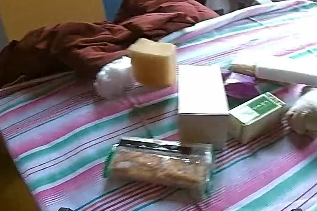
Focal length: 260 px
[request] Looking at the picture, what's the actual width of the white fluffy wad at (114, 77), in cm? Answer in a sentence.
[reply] The real width of the white fluffy wad at (114, 77) is roughly 5.7cm.
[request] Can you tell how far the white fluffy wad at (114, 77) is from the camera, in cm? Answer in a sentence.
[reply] The z-distance from the camera to the white fluffy wad at (114, 77) is 33.3cm.
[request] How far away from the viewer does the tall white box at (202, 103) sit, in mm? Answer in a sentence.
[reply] The tall white box at (202, 103) has a depth from the camera of 259mm.
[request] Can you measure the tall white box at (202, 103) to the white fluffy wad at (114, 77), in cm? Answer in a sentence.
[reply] The estimated distance from the white fluffy wad at (114, 77) to the tall white box at (202, 103) is 14.2cm.
